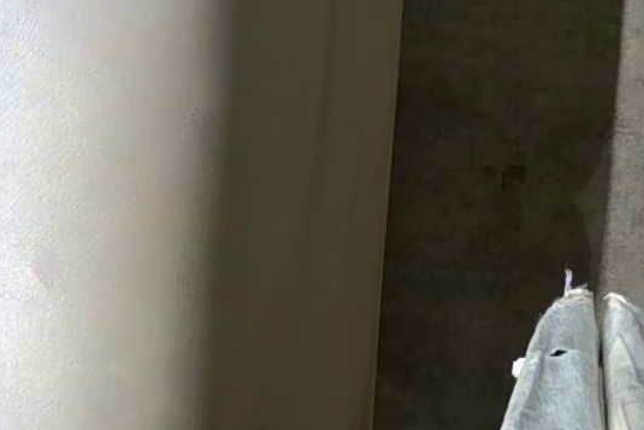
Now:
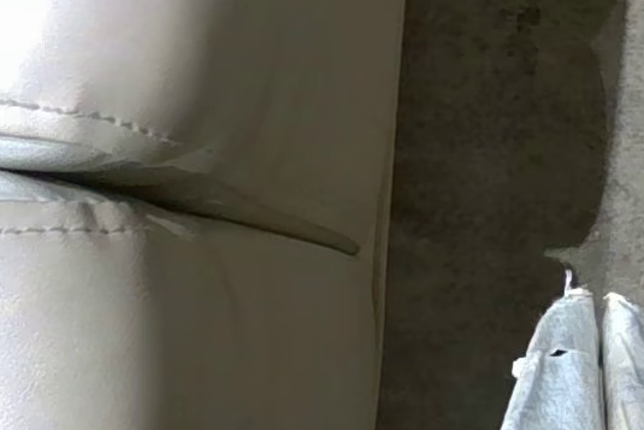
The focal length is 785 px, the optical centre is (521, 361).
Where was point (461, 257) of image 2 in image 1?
[447, 409]
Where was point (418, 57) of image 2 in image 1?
[404, 211]
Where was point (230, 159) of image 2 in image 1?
out of view
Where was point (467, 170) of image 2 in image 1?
[453, 324]
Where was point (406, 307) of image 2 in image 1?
out of view
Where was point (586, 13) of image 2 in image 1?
[571, 170]
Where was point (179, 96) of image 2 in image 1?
out of view
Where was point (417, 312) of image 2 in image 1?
out of view
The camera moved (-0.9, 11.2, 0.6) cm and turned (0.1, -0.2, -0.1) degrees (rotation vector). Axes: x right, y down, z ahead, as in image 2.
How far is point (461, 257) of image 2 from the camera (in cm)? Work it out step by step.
Same point in image 1: (447, 409)
Lens distortion: small
Corrected for the turn = (447, 409) rotated by (-0.1, 0.2, 0.1) degrees = (450, 410)
Shift in y = 410 - 257 = 153 px
Pixels from centre = 410 - 361 = 49 px
Depth = (focal length * move down - pixels from centre * move ahead) / shift = (785 * 11.2 - 49 * 0.6) / 153 = (8792 - 29.4) / 153 = 8762.6 / 153 = 57.3 cm
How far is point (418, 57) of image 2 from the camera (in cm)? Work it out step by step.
Same point in image 1: (404, 211)
Lens distortion: small
Corrected for the turn = (404, 211) rotated by (-0.1, 0.2, 0.1) degrees = (407, 212)
Shift in y = 212 - 57 = 155 px
Pixels from centre = 212 - 361 = -149 px
Depth = (focal length * move down - pixels from centre * move ahead) / shift = (785 * 11.2 - (-149) * 0.6) / 155 = (8792 - (-89.4)) / 155 = 8881.4 / 155 = 57.3 cm
